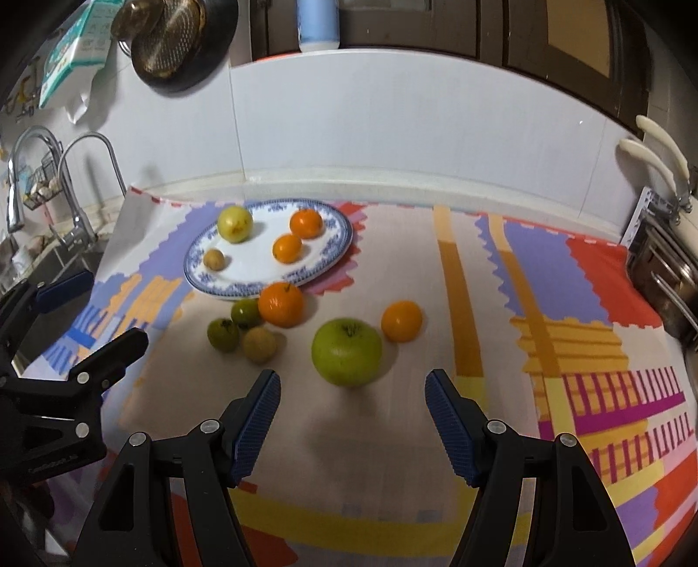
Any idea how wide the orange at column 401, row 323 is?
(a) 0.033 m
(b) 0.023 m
a
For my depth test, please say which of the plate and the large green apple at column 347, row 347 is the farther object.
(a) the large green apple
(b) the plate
b
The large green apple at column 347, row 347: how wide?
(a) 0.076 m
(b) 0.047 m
b
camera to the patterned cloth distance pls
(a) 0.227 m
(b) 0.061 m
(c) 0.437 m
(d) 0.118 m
a
